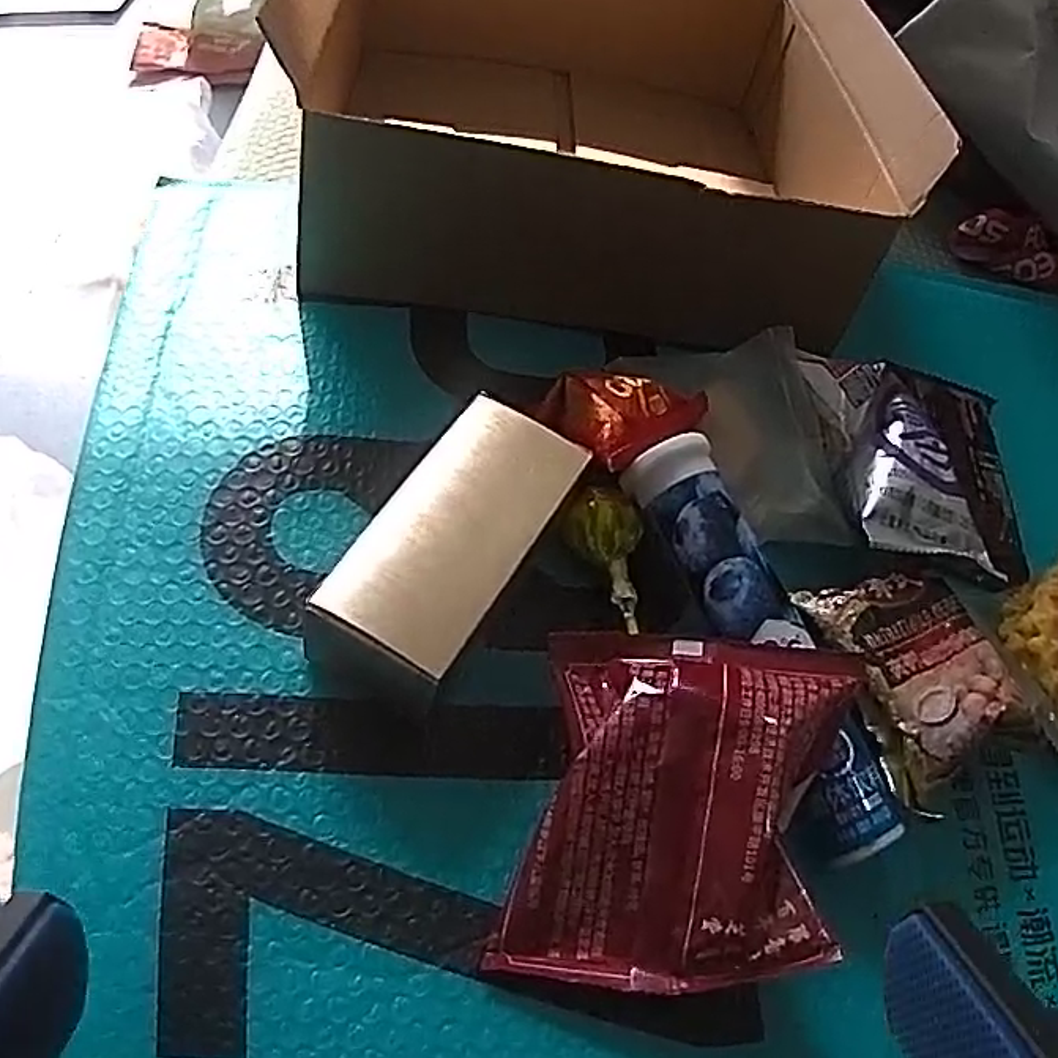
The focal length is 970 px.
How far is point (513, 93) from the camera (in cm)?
47.3
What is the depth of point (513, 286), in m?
0.367
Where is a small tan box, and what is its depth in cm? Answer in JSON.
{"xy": [404, 599], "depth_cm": 27.2}
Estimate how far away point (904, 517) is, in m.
0.310
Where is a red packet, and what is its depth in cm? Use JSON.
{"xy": [658, 877], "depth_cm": 26.0}
